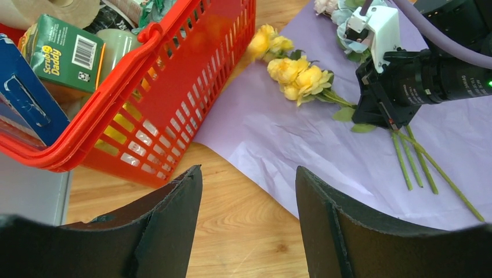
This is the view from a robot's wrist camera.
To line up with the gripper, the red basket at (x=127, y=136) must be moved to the right in this image.
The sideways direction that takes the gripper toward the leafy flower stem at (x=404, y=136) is right.
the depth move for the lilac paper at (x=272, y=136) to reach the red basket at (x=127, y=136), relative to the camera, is closer
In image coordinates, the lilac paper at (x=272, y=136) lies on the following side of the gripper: right.
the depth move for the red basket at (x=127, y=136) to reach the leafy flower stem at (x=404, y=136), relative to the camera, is farther
